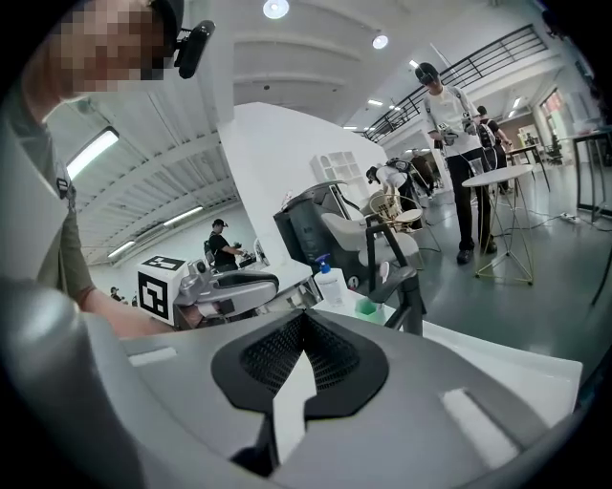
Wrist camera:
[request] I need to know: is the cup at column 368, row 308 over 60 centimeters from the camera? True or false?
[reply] False
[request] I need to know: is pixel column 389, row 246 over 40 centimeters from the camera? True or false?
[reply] True
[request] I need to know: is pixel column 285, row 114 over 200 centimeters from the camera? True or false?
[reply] True
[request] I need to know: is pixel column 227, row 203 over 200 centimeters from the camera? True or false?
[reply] True
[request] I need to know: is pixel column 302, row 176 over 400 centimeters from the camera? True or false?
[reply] False
